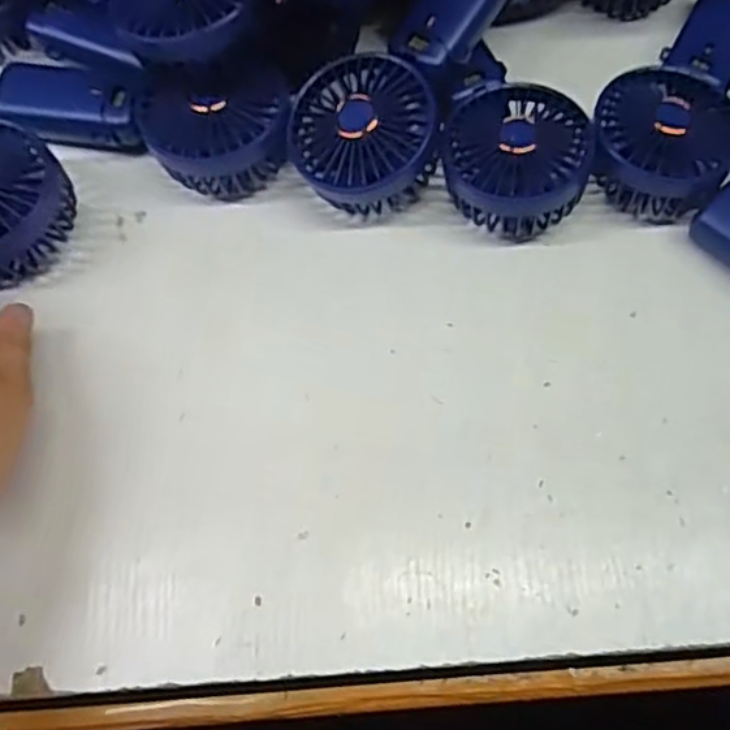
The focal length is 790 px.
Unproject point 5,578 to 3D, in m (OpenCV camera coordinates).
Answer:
(-0.188, 0.114, 0.431)

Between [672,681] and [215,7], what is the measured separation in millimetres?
432

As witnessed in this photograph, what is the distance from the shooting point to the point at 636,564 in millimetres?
399

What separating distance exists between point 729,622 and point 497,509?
0.134m

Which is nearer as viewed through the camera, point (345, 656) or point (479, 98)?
point (345, 656)

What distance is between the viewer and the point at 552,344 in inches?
17.99

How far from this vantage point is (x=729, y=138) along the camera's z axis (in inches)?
18.10

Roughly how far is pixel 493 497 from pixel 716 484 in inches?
4.87

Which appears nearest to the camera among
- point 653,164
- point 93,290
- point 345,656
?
point 345,656

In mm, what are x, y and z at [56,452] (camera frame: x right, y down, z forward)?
(-168, 50, 457)

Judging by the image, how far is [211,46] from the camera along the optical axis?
1.507 feet

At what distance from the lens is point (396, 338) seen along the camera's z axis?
46.8cm

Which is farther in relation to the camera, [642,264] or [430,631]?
[642,264]

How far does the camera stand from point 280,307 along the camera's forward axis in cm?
48.3

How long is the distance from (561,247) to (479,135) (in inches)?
3.19

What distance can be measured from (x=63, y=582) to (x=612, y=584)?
0.290 metres

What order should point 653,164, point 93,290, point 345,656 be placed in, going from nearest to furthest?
point 345,656
point 653,164
point 93,290

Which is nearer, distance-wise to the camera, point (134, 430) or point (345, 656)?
point (345, 656)

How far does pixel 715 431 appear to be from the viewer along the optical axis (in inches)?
16.67

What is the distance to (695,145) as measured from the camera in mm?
457

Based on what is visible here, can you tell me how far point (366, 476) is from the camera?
43.1 cm

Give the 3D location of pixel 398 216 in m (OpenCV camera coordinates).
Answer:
(0.023, -0.090, 0.504)

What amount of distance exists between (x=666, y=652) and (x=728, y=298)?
0.693 feet
